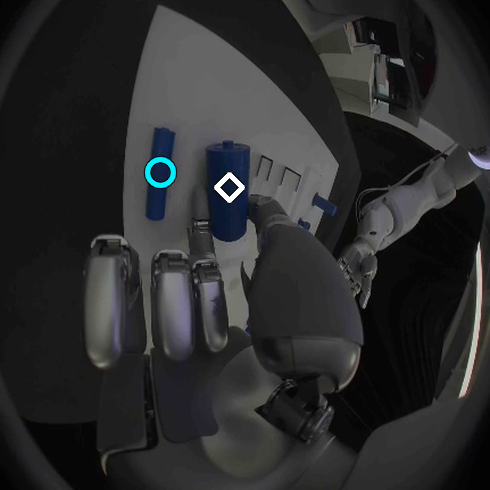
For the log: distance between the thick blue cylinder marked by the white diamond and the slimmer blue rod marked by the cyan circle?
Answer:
Just about 2 inches.
